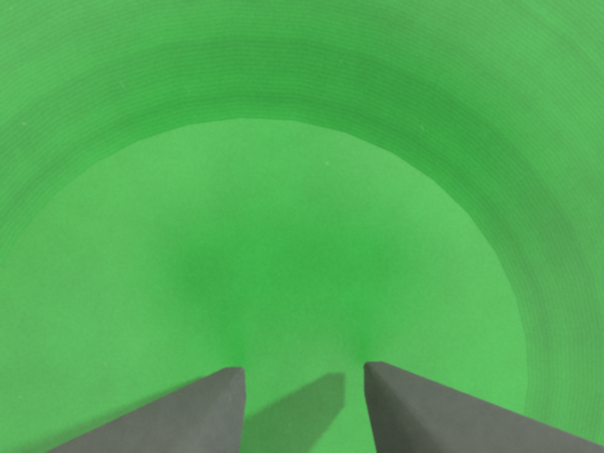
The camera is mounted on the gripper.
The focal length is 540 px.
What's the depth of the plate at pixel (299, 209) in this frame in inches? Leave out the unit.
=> 5.5
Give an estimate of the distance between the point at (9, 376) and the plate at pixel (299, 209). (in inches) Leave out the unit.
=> 3.5
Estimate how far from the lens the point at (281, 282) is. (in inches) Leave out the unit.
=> 5.6
